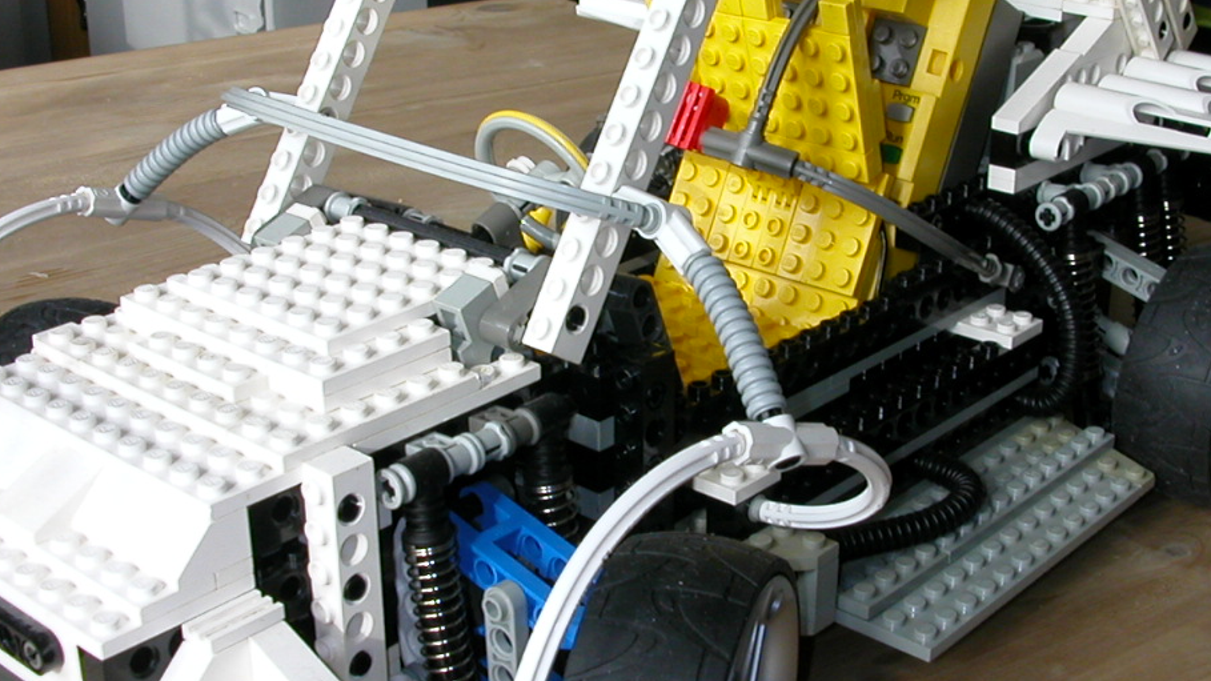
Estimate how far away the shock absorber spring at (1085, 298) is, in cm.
50.6
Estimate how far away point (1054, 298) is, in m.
0.47
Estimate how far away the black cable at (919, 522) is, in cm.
43.2
